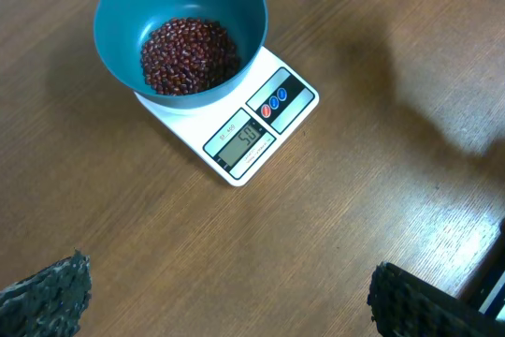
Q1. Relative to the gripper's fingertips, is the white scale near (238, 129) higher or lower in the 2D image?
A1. higher

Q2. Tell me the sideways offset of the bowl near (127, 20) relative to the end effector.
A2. left 4.7 inches

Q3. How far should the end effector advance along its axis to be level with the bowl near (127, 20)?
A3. 11.8 inches

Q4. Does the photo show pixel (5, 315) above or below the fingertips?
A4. below

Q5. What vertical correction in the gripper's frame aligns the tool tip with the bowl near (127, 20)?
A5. up 2.9 inches

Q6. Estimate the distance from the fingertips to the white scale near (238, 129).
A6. 10.5 inches

